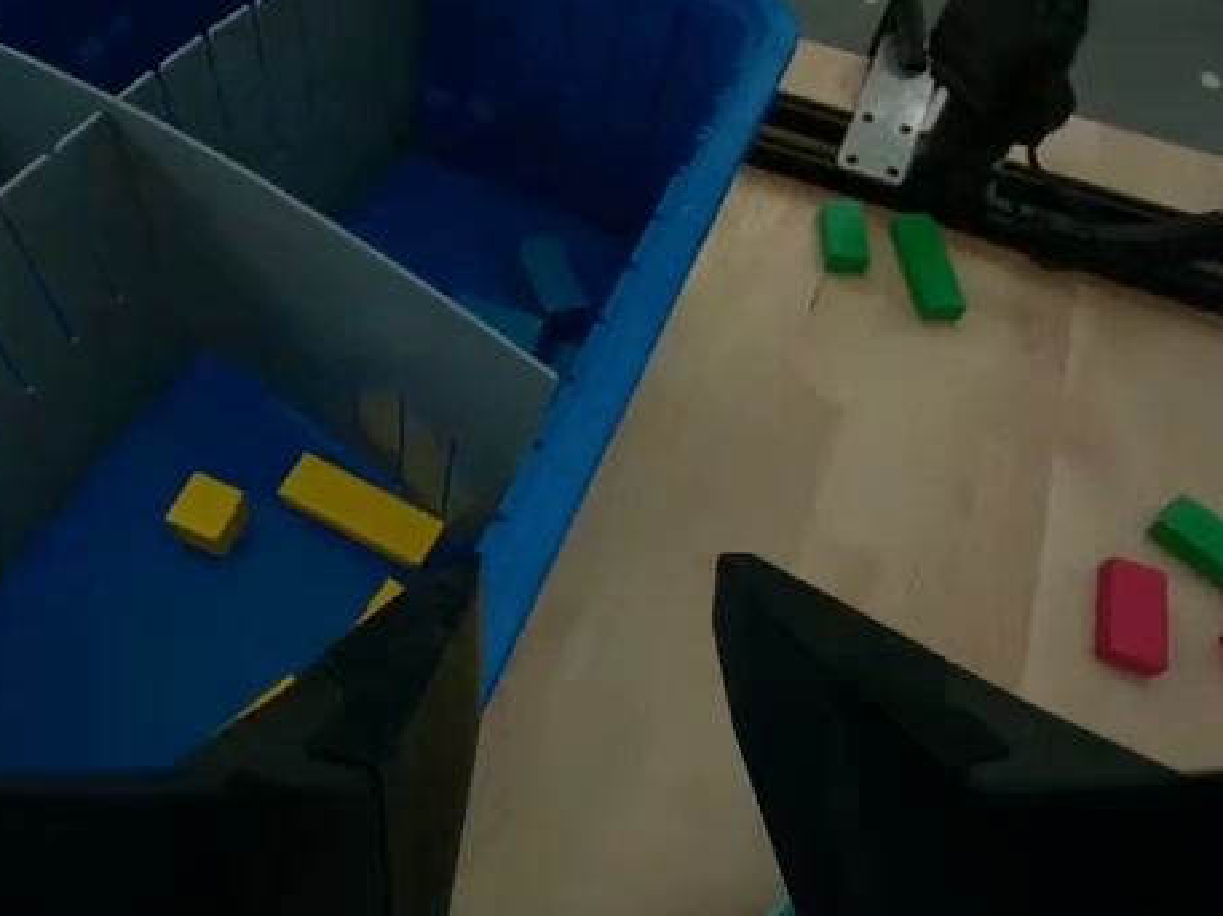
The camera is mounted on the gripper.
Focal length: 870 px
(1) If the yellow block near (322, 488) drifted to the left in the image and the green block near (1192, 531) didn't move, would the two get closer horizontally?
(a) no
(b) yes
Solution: a
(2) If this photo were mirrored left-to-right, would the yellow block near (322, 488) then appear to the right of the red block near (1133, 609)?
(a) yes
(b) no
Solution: a
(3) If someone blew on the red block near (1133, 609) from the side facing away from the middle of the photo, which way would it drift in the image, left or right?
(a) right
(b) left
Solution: b
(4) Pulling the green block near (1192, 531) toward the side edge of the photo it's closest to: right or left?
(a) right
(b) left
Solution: a
